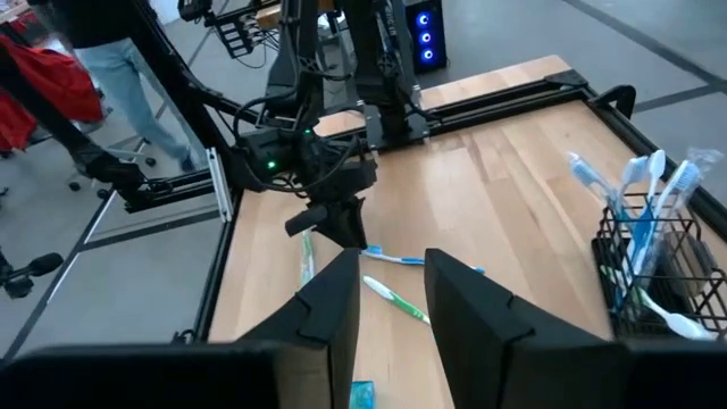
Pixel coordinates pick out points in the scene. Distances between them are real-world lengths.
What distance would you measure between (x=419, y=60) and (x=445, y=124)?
198.7cm

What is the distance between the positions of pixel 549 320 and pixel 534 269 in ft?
1.562

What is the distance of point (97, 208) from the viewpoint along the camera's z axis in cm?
252.8

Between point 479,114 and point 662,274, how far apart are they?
0.441 meters

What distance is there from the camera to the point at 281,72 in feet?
1.587

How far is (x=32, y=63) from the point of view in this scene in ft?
6.756

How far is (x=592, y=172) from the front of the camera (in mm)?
396

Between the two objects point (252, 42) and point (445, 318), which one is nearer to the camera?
point (445, 318)

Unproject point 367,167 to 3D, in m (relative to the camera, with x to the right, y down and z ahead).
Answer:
(0.008, -0.048, 0.527)

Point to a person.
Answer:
[115,68]

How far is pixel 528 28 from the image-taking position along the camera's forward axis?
270.5 centimetres

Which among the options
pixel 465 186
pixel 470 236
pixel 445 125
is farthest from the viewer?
pixel 445 125

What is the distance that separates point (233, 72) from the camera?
3.376m

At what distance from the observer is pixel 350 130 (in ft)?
2.670

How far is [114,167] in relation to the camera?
2.497 ft

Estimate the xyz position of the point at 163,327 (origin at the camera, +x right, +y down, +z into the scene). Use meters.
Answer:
(-0.901, 0.574, 1.656)

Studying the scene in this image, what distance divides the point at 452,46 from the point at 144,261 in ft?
8.423

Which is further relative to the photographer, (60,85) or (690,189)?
(60,85)
